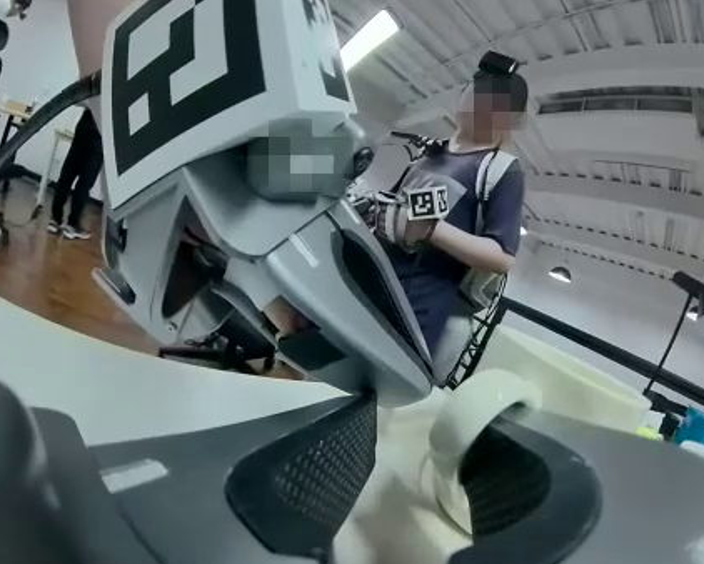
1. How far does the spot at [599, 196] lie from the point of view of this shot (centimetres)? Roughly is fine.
210cm.
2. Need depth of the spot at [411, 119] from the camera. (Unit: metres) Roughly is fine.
3.00m.
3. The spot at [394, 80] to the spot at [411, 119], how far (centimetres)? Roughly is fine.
56cm.
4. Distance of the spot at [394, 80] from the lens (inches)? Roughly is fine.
106in.
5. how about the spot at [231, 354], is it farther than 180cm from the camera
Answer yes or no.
No.
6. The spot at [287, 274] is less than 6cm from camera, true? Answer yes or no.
No.
